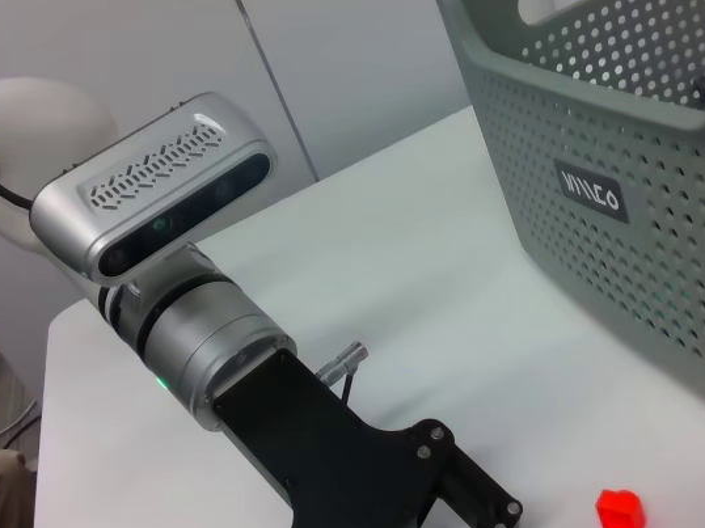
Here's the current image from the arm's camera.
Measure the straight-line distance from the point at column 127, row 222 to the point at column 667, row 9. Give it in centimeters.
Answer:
About 41.0 cm apart.
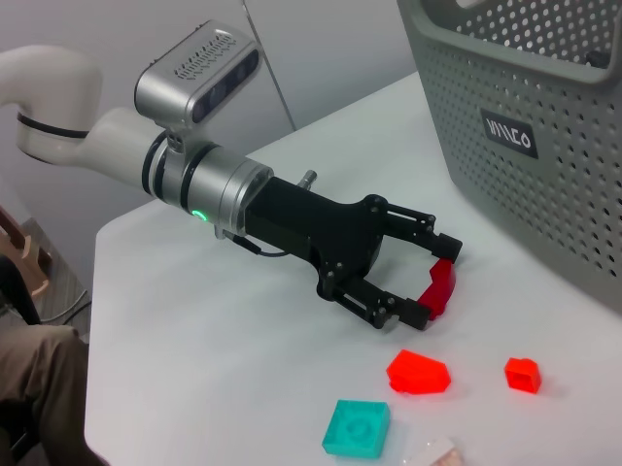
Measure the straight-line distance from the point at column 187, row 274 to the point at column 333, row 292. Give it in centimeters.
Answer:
About 23.4 cm apart.
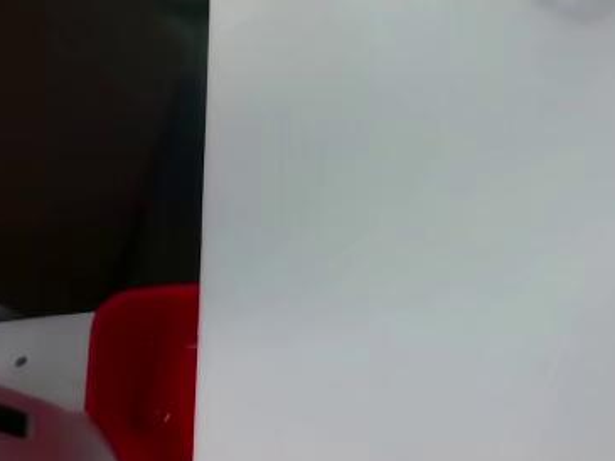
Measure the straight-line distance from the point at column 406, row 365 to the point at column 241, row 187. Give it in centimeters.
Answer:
About 7.3 cm apart.
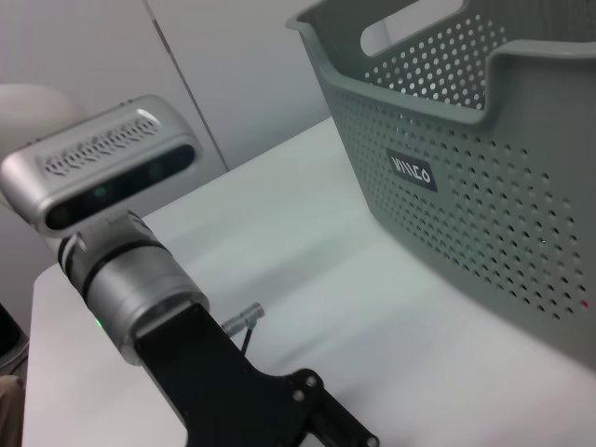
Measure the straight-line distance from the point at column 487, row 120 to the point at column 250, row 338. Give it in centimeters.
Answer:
About 27.9 cm apart.
